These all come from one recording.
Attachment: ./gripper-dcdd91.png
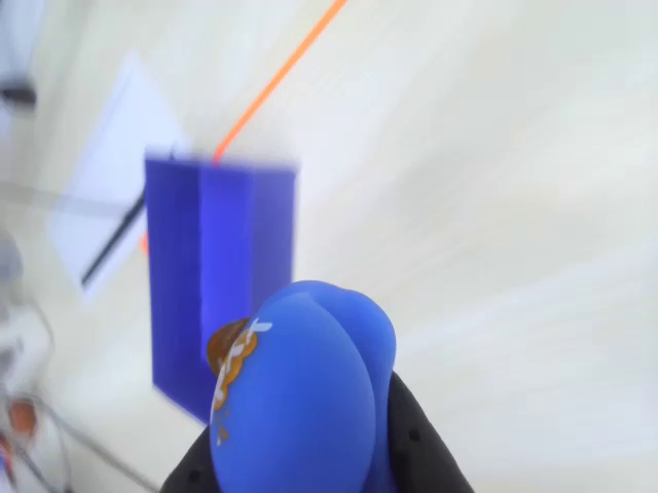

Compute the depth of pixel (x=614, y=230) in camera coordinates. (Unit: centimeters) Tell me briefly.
Measured from the camera, pixel (x=614, y=230) is 17.3 cm away.

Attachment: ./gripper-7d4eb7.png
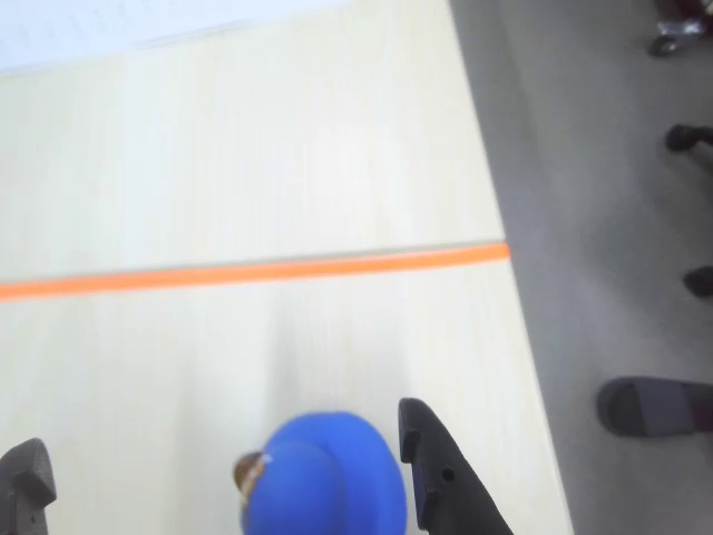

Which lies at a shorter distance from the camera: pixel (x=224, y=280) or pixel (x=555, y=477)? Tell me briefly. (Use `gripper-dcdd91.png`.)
Checking pixel (x=224, y=280) against pixel (x=555, y=477), the one with less depth is pixel (x=555, y=477).

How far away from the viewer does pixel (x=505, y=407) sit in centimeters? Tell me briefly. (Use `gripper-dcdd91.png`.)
Along the camera's viewing axis, pixel (x=505, y=407) is 20.3 cm out.

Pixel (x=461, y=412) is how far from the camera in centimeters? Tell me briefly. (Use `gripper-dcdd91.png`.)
Relative to the camera, pixel (x=461, y=412) sits at a depth of 21.6 cm.

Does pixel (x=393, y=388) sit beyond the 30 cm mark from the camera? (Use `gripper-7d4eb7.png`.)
No

